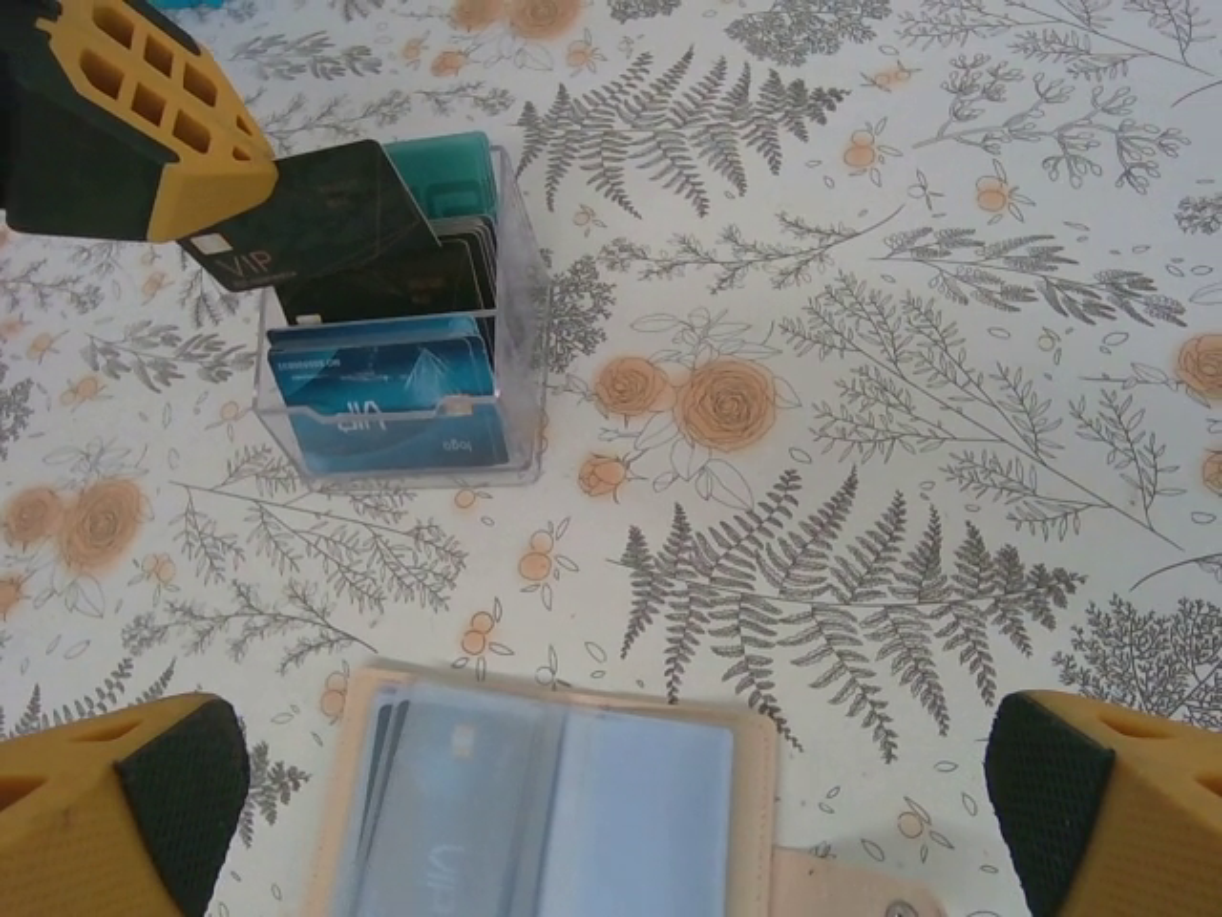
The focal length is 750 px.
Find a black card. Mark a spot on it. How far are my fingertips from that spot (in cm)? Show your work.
Where the fingertips would meet: at (617, 731), depth ≈ 9.4 cm
Black card: at (335, 232), depth ≈ 25.3 cm
Forward = object depth - fingertip depth = 25.3 - 9.4 = 15.9 cm
Right of the fingertips ≈ -9.4 cm
Down from the fingertips ≈ -11.0 cm
Straight-line distance = √(forward² + right² + down²) = √(15.9² + (-9.4)² + (-11.0)²) = 21.5 cm
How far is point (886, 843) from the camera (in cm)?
23.8
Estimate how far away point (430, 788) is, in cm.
26.6
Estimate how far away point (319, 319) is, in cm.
30.4
